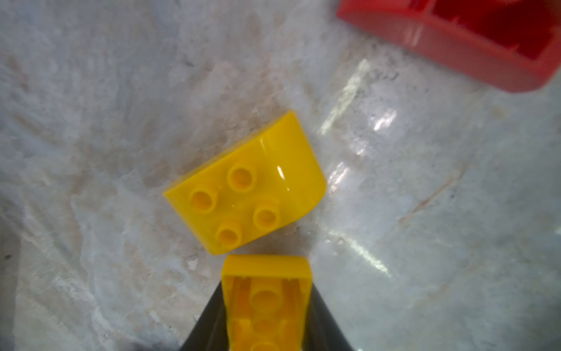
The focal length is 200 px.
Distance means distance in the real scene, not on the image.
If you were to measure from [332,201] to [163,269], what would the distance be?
0.099 meters

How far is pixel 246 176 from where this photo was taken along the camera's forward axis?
0.065 m

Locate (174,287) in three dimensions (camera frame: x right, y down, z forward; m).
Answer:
(-0.055, 0.061, 0.116)

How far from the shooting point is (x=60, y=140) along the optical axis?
0.086 meters

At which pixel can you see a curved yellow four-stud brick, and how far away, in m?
(249,187), 0.064 m

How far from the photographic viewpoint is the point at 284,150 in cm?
6.5

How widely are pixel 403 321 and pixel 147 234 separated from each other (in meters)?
0.152

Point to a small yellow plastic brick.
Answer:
(266, 288)

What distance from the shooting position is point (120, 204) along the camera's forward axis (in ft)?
0.317

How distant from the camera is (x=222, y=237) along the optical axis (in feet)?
0.244

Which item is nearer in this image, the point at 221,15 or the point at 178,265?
the point at 221,15

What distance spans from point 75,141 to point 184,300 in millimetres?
98

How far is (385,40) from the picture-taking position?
0.216ft

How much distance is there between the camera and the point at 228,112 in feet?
0.255

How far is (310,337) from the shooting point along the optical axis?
0.071 metres

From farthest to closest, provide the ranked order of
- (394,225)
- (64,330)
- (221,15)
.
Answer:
(64,330), (394,225), (221,15)

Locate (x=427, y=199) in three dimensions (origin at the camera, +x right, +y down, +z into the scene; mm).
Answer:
(71, 10, 86)

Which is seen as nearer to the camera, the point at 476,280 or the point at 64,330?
the point at 476,280

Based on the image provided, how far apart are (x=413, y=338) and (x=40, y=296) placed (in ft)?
0.781
